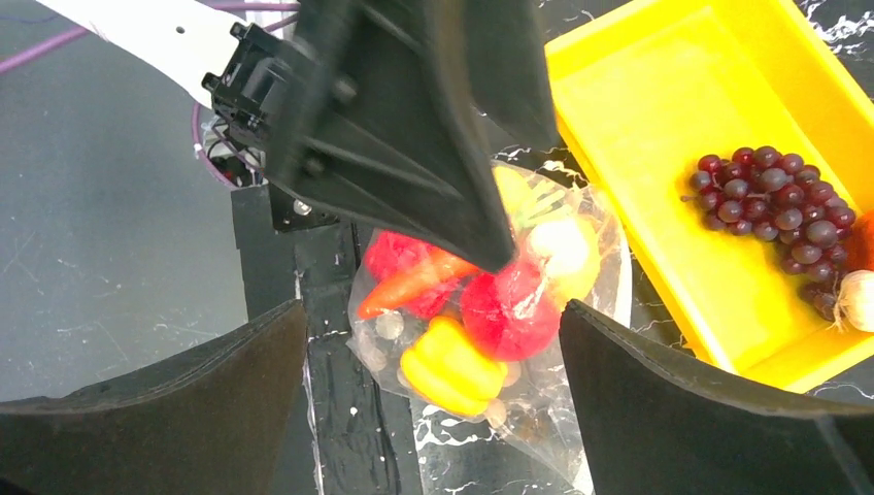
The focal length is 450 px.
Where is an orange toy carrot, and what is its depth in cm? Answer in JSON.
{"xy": [441, 267], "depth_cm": 35.7}
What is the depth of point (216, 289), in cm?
46.0
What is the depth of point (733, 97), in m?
0.466
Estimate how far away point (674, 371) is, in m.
0.088
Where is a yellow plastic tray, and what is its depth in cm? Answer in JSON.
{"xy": [693, 77], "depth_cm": 47.3}
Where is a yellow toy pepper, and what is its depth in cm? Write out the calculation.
Pixel: (450, 373)
Edges: (418, 340), (487, 400)
Apparent span = √((487 - 418)² + (400 - 340)²) = 91 px
Actual span ≈ 7.5 cm
Distance = focal length × actual span / apparent span = 450 × 7.5 / 91 = 37.1 cm
